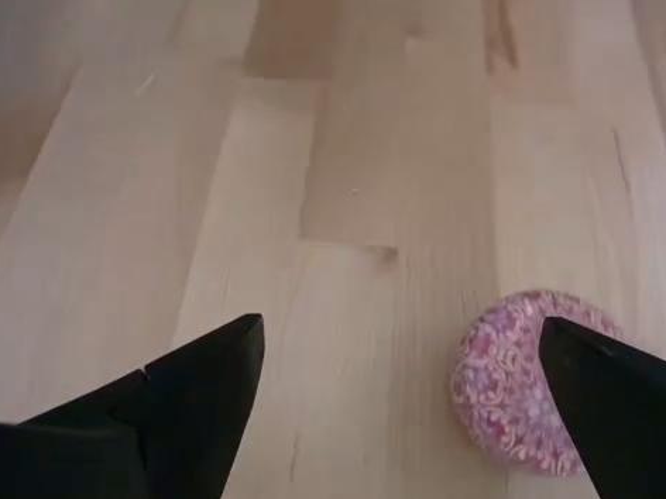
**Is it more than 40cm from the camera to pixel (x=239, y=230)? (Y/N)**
N

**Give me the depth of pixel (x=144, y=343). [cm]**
Roughly 20.0cm

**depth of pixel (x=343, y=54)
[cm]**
Roughly 27.0cm

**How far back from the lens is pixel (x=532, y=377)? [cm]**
Roughly 15.2cm

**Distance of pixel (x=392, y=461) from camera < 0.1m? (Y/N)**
N

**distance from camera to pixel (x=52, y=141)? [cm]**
Roughly 24.9cm

